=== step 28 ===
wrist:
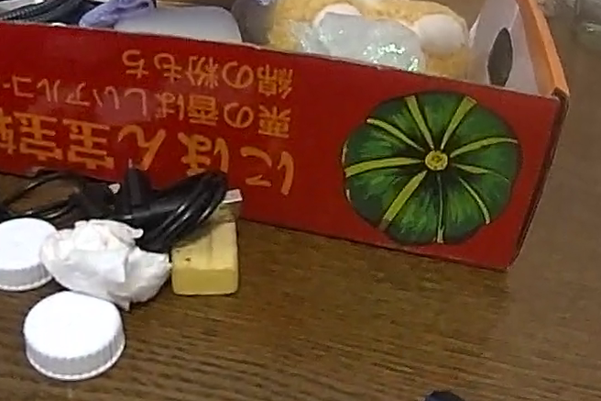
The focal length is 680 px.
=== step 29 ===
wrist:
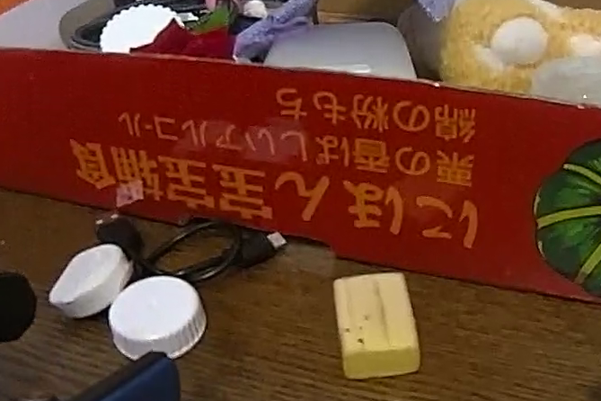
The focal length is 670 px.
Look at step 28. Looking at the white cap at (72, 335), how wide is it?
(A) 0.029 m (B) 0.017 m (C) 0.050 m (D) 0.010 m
(A) 0.029 m

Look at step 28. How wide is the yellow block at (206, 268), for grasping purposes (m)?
0.021 m

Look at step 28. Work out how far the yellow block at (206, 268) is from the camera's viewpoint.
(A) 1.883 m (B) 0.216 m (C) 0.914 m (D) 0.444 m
(B) 0.216 m

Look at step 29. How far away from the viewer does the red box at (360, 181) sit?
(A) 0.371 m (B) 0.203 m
(B) 0.203 m

